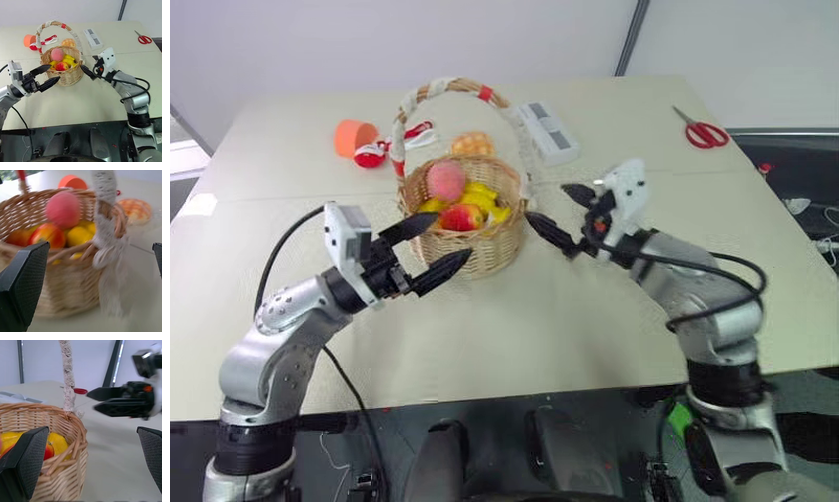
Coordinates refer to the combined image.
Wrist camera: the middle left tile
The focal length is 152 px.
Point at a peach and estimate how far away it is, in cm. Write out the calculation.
Position in the image: (63, 209)
Endpoints: (50, 198), (79, 220)
Size in pixels = √((79 − 50)² + (220 − 198)²) = 36 px
True size ≈ 6.2 cm
Depth = focal length × true size ÷ size in pixels = 152 × 6.2 ÷ 36 = 26.2 cm
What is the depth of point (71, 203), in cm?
25.3
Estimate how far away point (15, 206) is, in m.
0.253
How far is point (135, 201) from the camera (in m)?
0.374
